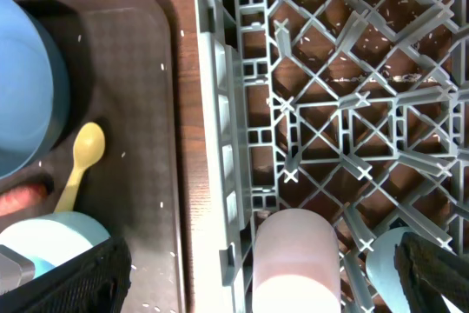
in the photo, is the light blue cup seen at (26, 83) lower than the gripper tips No.
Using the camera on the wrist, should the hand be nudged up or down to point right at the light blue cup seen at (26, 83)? The answer is up.
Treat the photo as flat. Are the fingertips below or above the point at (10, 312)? The fingertips appear above the point at (10, 312) in the photo.
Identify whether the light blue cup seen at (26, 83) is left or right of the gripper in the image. The answer is left.
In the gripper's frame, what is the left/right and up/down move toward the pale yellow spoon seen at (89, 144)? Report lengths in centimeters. It's 18.8 centimetres to the left and 4.8 centimetres down.
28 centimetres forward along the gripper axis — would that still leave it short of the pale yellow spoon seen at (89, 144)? No
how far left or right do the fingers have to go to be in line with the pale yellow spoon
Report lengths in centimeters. Just about 18.8 centimetres to the left.
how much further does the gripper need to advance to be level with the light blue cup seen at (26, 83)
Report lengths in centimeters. It's 25.5 centimetres.
